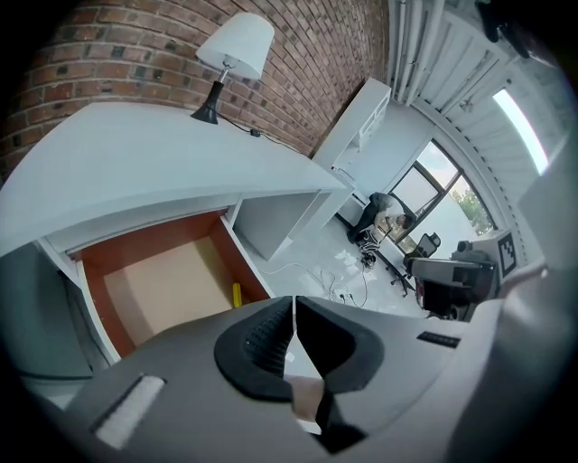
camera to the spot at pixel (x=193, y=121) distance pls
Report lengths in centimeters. 27.5
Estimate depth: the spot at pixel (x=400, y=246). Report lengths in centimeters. 253.5
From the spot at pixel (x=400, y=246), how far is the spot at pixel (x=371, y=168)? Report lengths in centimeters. 179.4
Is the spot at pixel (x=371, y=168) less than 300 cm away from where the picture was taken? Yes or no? Yes
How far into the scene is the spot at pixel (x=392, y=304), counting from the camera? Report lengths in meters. 1.594
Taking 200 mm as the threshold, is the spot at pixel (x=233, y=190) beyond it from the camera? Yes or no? No
